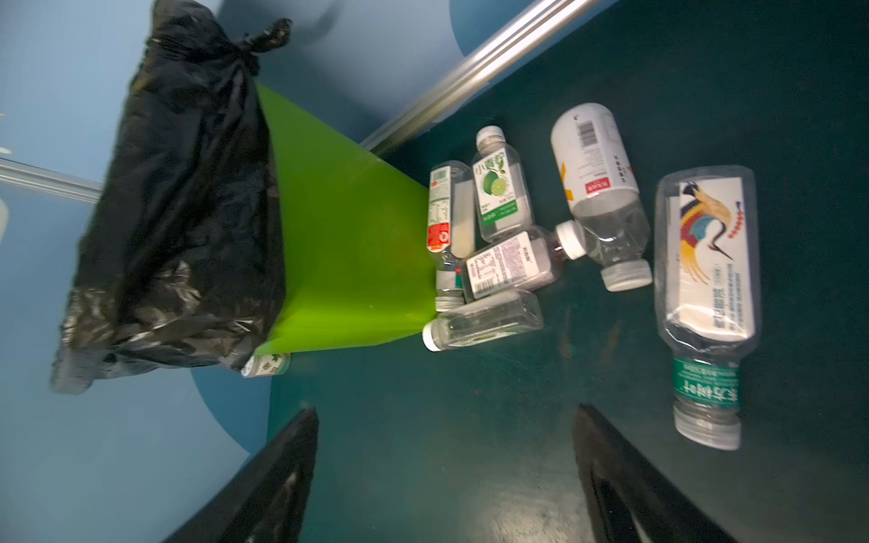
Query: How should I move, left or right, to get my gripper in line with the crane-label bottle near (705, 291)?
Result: Right
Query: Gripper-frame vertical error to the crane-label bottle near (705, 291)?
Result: 4.5 centimeters down
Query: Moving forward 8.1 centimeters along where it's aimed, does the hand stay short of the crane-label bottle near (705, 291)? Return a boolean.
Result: True
